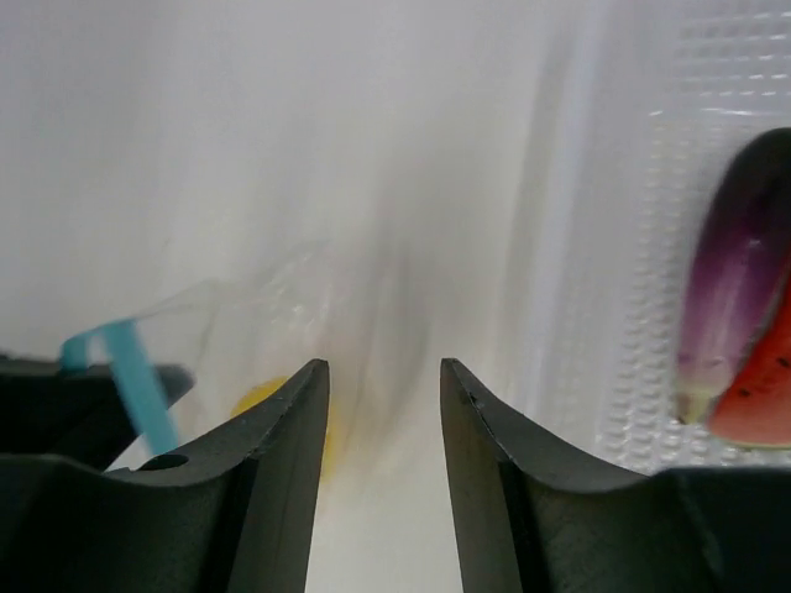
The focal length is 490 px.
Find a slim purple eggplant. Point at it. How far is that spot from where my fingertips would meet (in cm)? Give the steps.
Where the fingertips would meet: at (383, 366), depth ≈ 14.9 cm
Slim purple eggplant: at (739, 266), depth ≈ 25.3 cm
Ahead = object depth - fingertip depth = 25.3 - 14.9 = 10.4 cm
Right of the fingertips ≈ 18.5 cm
Down from the fingertips ≈ -3.8 cm
Straight-line distance = sqrt(ahead^2 + right^2 + down^2) = sqrt(10.4^2 + 18.5^2 + (-3.8)^2) = 21.6 cm
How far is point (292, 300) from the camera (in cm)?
39.7
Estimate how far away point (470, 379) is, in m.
0.120
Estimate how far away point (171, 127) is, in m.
0.461
